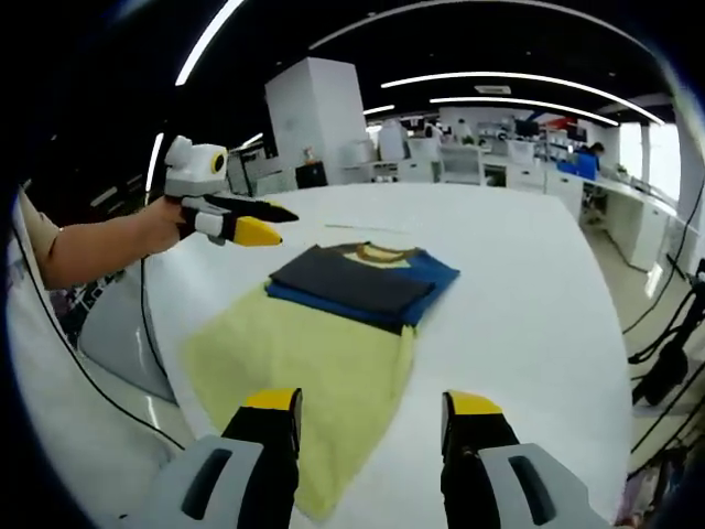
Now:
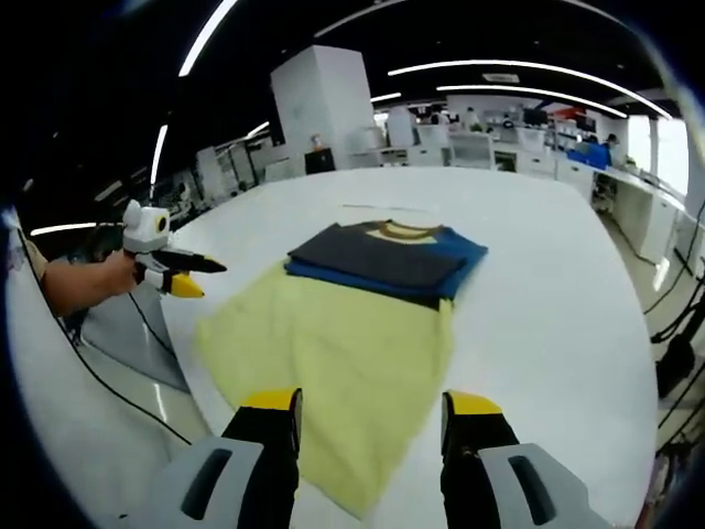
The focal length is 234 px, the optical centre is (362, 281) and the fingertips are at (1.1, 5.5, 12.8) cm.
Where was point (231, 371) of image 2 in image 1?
[214, 389]
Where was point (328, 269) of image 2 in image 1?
[305, 292]
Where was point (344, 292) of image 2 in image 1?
[317, 316]
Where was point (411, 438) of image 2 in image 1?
[366, 454]
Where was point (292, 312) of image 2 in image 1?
[270, 334]
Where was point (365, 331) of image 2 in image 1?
[331, 354]
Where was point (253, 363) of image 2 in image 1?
[233, 381]
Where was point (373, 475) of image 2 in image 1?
[330, 485]
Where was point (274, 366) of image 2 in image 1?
[251, 385]
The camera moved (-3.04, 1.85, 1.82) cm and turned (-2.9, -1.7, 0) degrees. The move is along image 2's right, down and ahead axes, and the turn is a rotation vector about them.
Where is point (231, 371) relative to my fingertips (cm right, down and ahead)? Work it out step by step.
Same point in image 1: (214, 389)
Lens distortion: too large to triangulate
Depth by eye ≈ 23.5 cm
Right of the camera ≈ -15.8 cm
Down from the camera ≈ 10.9 cm
Offset = (right, down, depth) − fingertips = (-15.8, 10.9, 23.5) − (1.1, 5.5, 12.8) = (-16.9, 5.4, 10.7) cm
Would the fingertips close on that exact spot? no
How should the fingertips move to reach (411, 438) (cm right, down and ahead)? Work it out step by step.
Same point in image 1: (366, 454)
Lens distortion: too large to triangulate
Depth by eye ≈ 14.8 cm
Right of the camera ≈ 3.7 cm
Down from the camera ≈ 12.1 cm
Offset = (right, down, depth) − fingertips = (3.7, 12.1, 14.8) − (1.1, 5.5, 12.8) = (2.6, 6.6, 2.0) cm
Would the fingertips close on that exact spot? no
